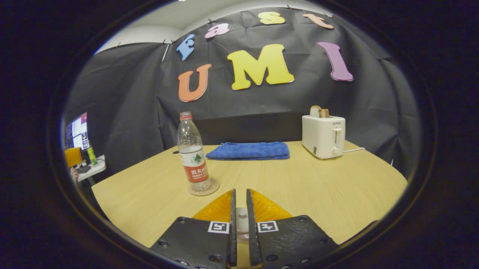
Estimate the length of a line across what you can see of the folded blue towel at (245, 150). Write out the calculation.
True span ~ 35.8 cm
Edge pixels: (210, 151), (289, 150)
Span in pixels = sqrt((289 - 210)**2 + (151 - 150)**2) = 79 px
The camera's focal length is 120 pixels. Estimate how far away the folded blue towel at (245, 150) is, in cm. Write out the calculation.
Depth = focal length * true span / span in pixels = 120 * 35.8 / 79 = 54.4 cm
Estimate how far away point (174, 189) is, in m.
0.319
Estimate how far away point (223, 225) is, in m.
0.068
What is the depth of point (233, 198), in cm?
11.7
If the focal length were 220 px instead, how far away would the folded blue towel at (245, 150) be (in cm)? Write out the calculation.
Depth = focal length * true span / span in pixels = 220 * 35.8 / 79 = 99.7 cm
